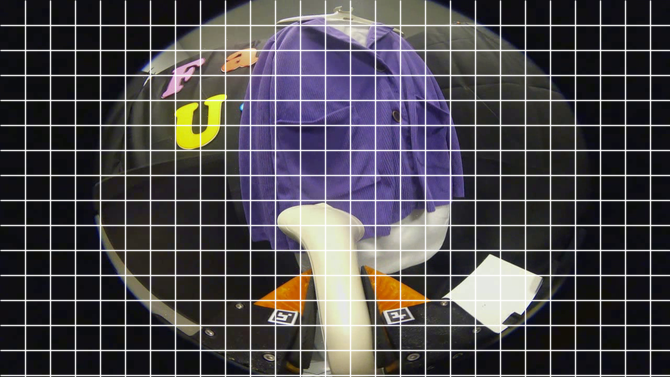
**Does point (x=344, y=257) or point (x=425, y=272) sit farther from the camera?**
point (x=425, y=272)

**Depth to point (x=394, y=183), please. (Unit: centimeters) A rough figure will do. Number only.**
25

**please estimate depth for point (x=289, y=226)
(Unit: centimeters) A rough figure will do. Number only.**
16

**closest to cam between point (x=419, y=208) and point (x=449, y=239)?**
point (x=419, y=208)

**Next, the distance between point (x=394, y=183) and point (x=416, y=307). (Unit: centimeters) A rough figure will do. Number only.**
21

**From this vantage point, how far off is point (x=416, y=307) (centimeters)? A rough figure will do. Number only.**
6

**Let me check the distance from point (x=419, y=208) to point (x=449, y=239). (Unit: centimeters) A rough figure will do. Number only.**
70

